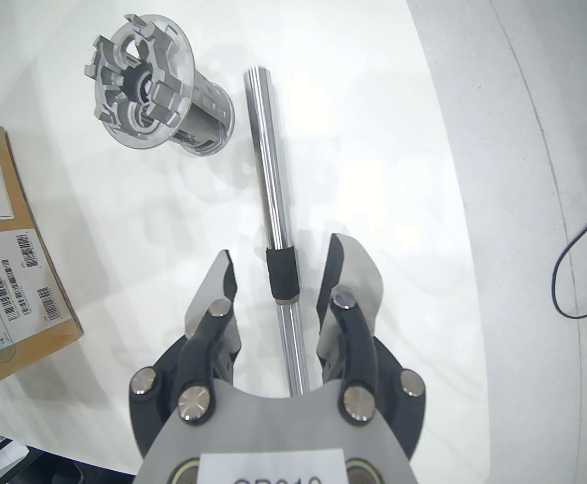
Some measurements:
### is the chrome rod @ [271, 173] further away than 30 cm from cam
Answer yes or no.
No.

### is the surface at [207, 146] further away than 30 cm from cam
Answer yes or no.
No.

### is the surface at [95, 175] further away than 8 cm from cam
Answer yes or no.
Yes.

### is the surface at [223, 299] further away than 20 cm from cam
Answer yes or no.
No.

